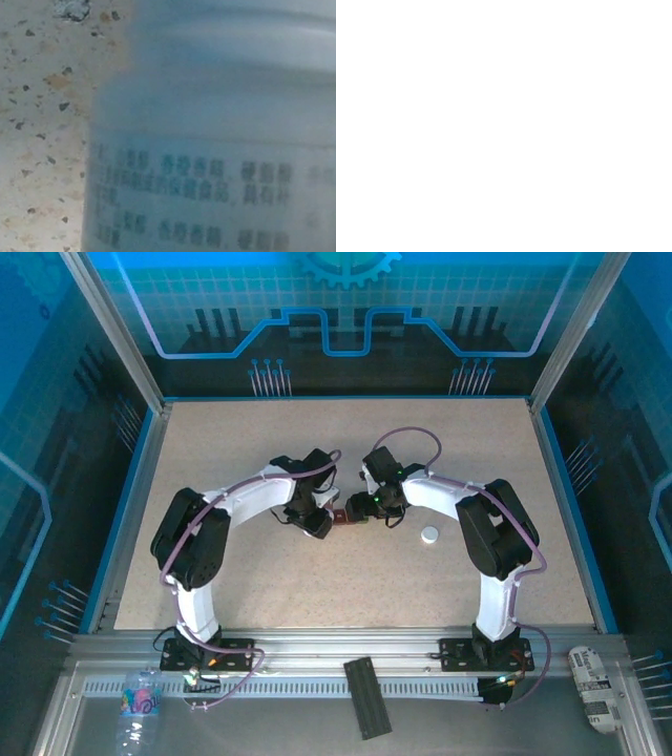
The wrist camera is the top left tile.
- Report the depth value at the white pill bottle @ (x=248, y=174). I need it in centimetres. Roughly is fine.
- approx. 5 centimetres
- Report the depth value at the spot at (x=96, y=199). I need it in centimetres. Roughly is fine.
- approx. 6 centimetres
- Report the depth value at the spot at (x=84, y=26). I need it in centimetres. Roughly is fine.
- approx. 11 centimetres
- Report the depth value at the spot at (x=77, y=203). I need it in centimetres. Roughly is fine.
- approx. 13 centimetres
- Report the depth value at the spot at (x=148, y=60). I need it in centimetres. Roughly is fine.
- approx. 6 centimetres
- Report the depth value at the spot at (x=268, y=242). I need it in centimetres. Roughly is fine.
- approx. 5 centimetres
